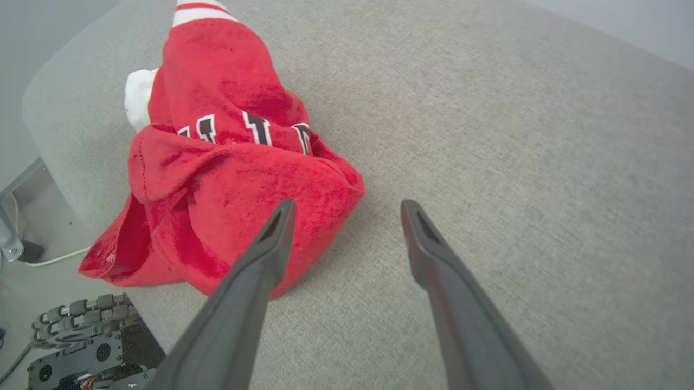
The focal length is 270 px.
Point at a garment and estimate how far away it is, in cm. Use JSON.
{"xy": [230, 155], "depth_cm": 13.2}
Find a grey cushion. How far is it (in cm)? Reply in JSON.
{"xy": [502, 117], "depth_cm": 21.3}
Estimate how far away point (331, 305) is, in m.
0.175
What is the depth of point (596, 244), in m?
0.166
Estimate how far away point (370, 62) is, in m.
0.252
